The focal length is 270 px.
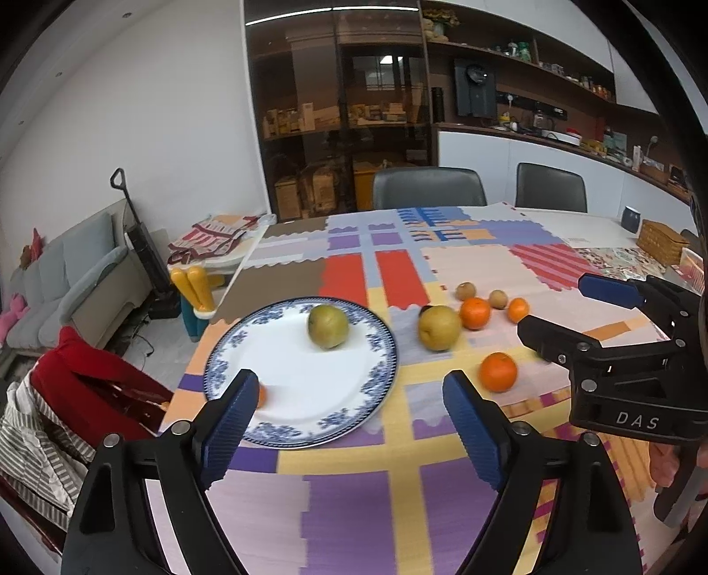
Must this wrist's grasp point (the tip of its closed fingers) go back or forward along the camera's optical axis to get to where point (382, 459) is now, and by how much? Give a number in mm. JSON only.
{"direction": "forward", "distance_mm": 66}

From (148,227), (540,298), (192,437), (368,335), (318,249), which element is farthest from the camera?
(148,227)

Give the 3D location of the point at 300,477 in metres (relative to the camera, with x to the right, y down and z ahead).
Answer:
(-0.042, 0.146, 0.187)

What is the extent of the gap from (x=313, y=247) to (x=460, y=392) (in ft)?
1.599

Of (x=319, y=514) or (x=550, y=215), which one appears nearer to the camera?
(x=319, y=514)

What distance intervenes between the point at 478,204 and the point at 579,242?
1.124 ft

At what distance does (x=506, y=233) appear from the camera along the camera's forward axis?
21.34 inches

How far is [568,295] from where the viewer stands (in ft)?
1.115

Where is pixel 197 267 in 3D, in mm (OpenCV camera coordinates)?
(-696, -150, 1087)

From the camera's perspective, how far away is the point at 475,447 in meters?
0.077

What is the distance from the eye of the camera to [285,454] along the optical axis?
205mm

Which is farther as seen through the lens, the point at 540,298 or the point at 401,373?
the point at 540,298

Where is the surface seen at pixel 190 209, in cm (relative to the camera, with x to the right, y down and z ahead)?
(-105.7, -59.8, 149.2)

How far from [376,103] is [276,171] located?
0.654 metres

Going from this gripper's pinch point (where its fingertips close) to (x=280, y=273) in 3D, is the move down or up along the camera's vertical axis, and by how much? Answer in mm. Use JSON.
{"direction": "up", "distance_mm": 83}

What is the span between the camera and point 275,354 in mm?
301

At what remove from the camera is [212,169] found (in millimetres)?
1366

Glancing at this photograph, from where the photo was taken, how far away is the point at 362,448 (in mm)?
207

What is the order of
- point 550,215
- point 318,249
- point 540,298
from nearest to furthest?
1. point 540,298
2. point 318,249
3. point 550,215

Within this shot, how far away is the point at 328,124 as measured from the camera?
1.110m

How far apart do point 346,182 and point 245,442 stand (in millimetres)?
1319

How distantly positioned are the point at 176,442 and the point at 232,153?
168.7cm

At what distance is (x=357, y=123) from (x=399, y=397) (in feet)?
4.058

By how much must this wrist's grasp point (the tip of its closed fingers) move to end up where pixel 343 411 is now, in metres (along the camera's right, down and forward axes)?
(-0.007, 0.063, 0.098)

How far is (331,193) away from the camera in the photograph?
133.9cm

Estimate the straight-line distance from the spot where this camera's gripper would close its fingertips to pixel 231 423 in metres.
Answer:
0.064

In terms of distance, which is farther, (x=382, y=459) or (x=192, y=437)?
(x=382, y=459)
